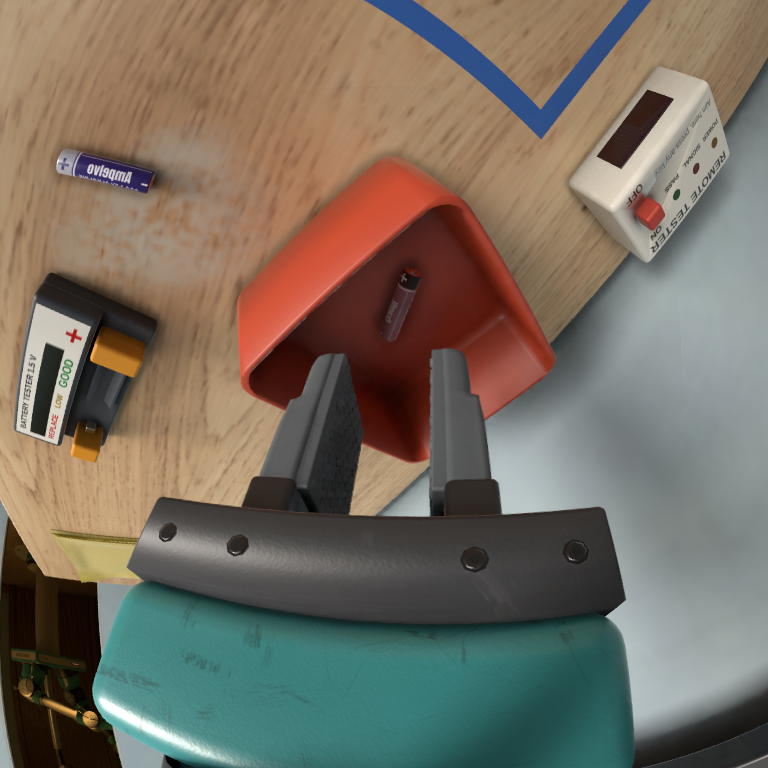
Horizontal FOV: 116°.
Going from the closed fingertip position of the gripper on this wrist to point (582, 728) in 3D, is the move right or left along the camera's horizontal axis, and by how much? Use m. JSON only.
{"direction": "right", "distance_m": 0.024}

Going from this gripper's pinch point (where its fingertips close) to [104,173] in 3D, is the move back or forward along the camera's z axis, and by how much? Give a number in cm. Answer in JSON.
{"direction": "back", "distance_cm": 2.9}

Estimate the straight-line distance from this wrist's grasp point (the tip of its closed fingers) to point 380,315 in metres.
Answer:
0.09

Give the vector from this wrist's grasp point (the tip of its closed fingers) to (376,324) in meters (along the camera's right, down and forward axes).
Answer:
(-0.008, -0.038, 0.086)

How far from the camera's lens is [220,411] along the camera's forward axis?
232 mm

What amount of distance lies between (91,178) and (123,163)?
0.01 meters

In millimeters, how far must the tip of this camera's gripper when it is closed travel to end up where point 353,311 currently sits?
88

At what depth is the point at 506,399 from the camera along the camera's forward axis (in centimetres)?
21.8

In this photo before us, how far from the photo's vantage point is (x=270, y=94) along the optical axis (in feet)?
0.37

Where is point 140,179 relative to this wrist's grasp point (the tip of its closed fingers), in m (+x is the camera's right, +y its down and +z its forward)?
(-0.098, -0.083, -0.020)

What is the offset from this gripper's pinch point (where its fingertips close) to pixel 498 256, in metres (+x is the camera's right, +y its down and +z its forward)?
(0.040, -0.052, 0.003)

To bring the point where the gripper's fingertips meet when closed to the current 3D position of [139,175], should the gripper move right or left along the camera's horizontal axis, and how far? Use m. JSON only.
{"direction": "left", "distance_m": 0.098}

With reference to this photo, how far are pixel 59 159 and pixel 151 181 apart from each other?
4.3cm

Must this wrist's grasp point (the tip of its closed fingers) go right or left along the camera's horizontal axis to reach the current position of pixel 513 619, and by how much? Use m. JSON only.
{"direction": "right", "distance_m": 0.017}

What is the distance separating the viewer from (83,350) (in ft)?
0.46

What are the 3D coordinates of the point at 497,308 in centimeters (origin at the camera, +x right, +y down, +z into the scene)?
(7.4, -4.9, 23.7)

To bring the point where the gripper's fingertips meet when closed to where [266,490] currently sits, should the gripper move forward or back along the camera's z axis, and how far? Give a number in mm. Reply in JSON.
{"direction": "back", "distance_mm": 52}

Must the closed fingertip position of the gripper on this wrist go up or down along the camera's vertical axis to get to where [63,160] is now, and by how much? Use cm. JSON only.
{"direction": "up", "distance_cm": 8.9}

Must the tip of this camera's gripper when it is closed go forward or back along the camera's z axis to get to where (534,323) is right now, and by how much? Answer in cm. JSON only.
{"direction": "forward", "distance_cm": 3.9}
